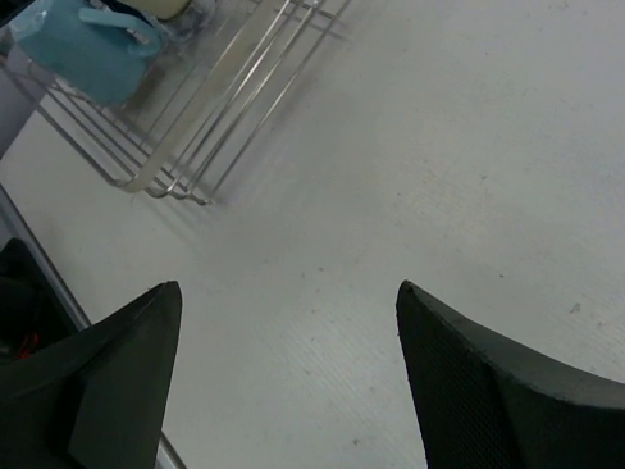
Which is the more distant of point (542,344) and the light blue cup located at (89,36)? The light blue cup located at (89,36).
